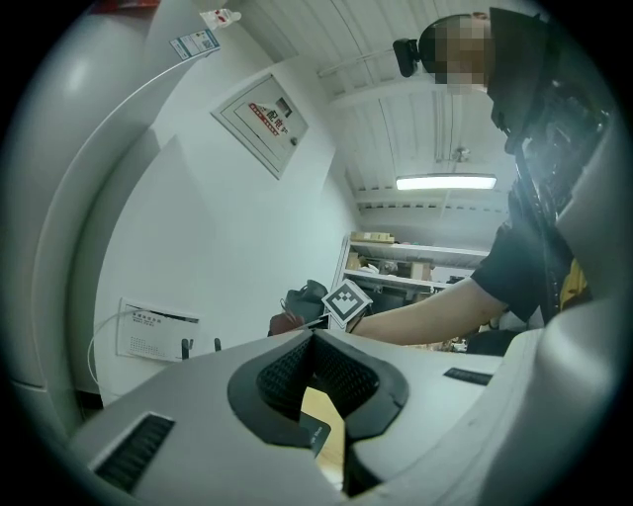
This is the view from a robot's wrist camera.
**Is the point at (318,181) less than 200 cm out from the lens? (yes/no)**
Yes

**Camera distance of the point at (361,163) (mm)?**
1935 mm or so.

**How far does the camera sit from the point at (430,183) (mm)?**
About 1356 mm from the camera.

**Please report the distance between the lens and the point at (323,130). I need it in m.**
It's 1.090 m away.

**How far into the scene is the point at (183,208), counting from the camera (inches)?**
It's roughly 16.8 in from the lens.

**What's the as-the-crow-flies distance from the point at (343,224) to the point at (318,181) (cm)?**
That's roughly 109.6 cm.

